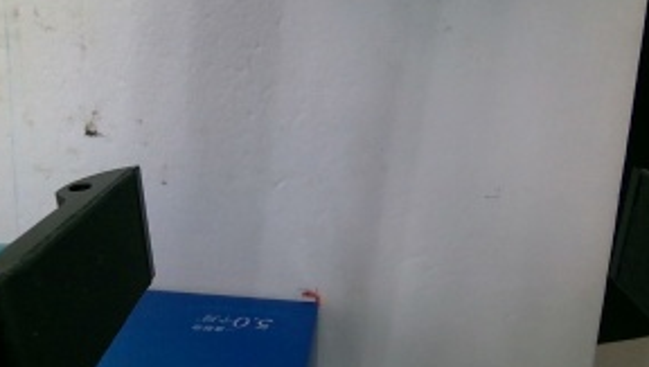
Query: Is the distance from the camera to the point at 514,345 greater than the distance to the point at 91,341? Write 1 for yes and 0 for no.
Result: 1
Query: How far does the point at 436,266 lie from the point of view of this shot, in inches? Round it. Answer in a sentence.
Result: The distance from the camera to the point at 436,266 comes out to 9in.
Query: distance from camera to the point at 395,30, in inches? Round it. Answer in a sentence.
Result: The point at 395,30 sits 9in from the camera.
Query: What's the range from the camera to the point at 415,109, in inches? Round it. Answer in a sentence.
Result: The distance between the lens and the point at 415,109 is 9in.
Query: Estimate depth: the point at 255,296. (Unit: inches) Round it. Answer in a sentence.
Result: From the look of it, the point at 255,296 is 10in from the camera.
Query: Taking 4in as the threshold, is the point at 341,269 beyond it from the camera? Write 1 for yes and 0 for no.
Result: 1
